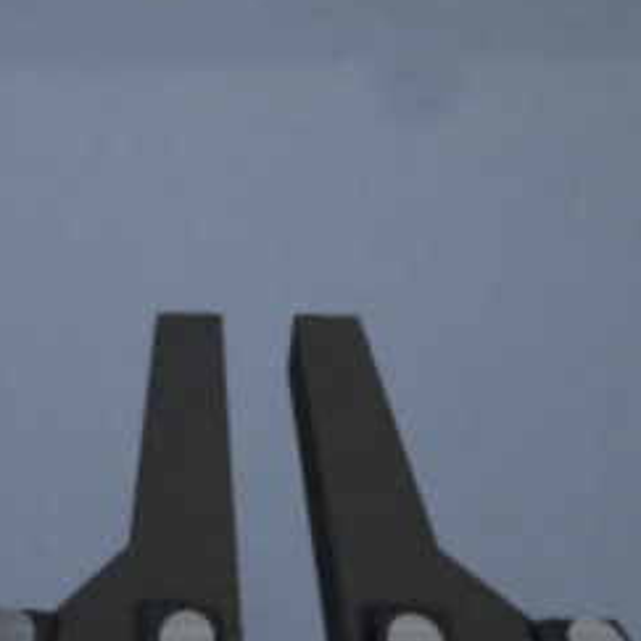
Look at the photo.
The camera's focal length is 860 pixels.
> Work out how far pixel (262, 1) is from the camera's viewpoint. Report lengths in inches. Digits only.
51.9
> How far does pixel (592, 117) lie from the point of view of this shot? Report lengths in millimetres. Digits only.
1582
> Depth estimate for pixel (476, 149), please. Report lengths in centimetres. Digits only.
158.6
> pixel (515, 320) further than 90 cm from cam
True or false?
true
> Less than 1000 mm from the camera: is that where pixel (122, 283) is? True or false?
false
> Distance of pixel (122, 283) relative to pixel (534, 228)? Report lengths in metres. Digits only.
0.792
